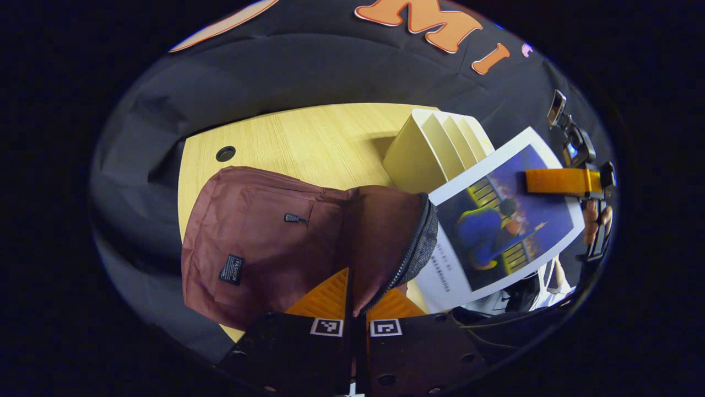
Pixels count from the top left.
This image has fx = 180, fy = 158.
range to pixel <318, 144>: 16.2 inches
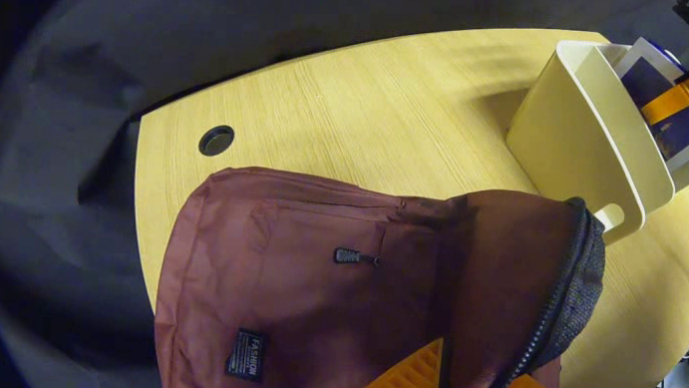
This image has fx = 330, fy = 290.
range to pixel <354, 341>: 8.8 inches
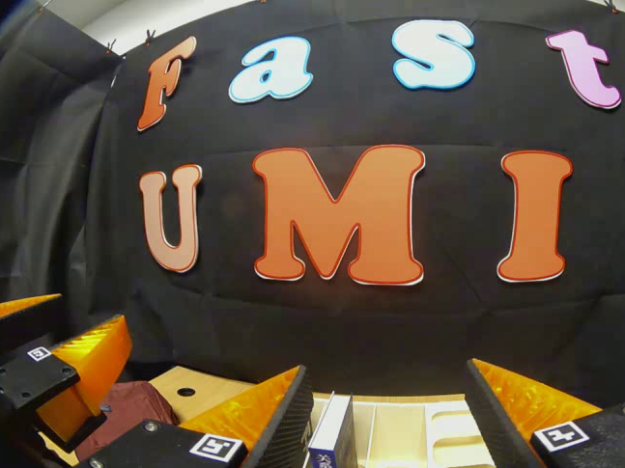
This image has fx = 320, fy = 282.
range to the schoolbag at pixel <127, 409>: 18.6 inches
